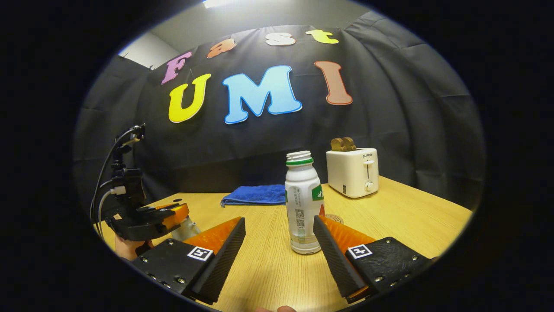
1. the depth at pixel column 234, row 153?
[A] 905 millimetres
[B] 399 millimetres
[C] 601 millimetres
C
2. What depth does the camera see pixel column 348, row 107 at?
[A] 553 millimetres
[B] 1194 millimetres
A
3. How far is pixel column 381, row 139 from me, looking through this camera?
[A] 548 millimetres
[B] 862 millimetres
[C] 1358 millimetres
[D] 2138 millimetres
A
